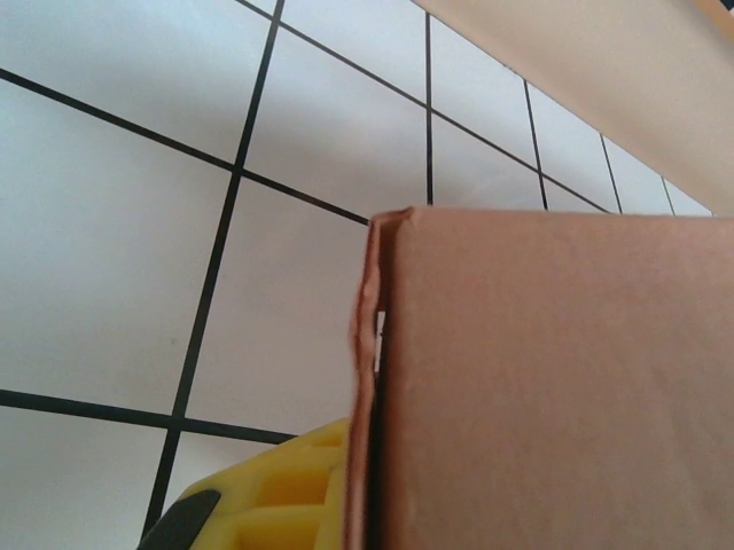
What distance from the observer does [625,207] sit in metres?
0.375

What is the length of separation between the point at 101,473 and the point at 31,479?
0.61 inches

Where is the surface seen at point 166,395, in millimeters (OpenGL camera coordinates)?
(-61, -36, -139)

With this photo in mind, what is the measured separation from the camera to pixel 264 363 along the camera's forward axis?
0.160m

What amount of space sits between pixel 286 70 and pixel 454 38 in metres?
0.166

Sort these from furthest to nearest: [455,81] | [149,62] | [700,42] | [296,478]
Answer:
[700,42] → [455,81] → [149,62] → [296,478]

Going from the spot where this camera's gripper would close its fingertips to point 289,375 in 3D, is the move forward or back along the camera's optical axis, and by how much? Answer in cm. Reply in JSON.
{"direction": "forward", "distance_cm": 6.9}

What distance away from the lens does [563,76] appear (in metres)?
0.387

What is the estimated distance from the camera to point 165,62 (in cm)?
18.6

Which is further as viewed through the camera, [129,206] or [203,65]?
[203,65]

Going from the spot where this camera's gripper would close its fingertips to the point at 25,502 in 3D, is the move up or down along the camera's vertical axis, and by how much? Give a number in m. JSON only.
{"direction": "down", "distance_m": 0.022}

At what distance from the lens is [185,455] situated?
13.5cm

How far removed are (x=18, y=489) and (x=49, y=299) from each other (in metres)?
0.051

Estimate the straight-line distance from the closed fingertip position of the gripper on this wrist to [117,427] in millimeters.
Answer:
81

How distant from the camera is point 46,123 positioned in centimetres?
15.1

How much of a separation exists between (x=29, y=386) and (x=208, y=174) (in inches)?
3.68

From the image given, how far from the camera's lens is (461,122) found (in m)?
0.289

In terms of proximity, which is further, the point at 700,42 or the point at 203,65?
the point at 700,42

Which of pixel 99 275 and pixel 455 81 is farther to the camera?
pixel 455 81

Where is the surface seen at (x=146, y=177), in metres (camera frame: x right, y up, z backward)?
(-0.079, 0.036, -0.162)

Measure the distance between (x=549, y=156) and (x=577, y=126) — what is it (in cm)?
7.7

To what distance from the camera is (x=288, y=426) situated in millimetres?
155

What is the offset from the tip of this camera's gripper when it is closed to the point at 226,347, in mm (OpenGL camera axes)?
(-49, 10, -61)

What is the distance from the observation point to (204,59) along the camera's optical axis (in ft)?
0.647

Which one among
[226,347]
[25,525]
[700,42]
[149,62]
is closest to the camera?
[25,525]

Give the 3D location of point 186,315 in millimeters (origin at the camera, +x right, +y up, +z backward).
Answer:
(-60, -13, -151)
